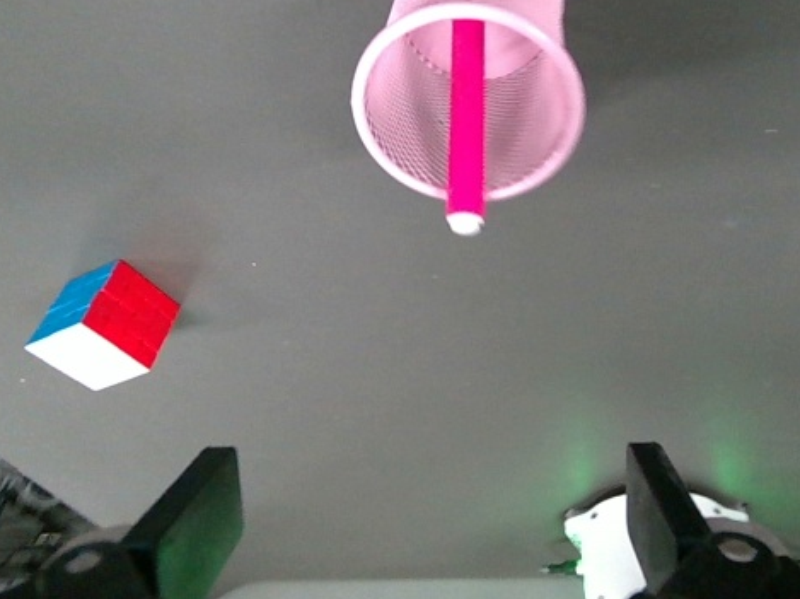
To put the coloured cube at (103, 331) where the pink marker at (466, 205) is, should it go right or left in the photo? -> Right.
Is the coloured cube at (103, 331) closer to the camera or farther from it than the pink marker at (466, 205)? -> Farther.
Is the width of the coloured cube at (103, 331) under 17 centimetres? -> Yes.
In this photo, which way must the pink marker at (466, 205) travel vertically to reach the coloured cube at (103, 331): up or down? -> Down.
